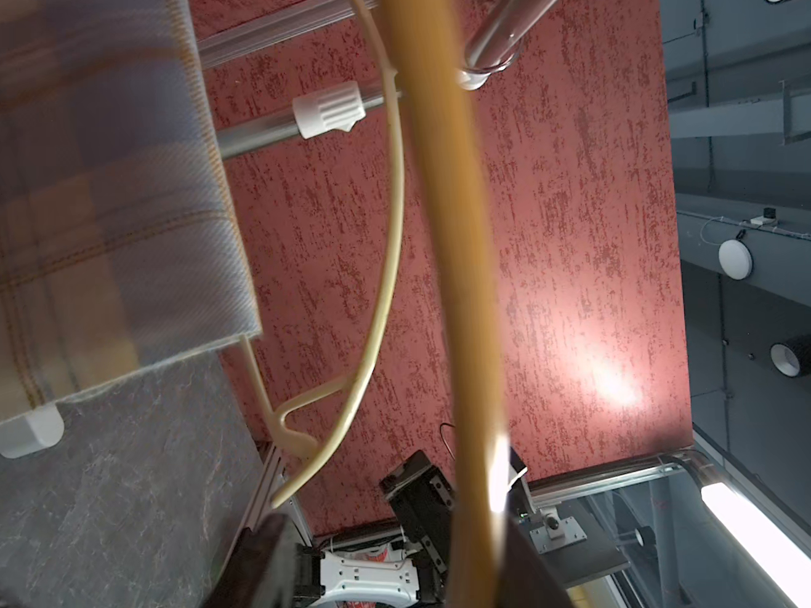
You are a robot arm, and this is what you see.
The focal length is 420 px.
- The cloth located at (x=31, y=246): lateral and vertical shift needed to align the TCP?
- 19.4 centimeters left, 0.8 centimeters up
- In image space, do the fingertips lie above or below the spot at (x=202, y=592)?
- above
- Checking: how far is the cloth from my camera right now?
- roughly 22.7 centimeters
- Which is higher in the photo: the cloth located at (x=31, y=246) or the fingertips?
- the cloth located at (x=31, y=246)
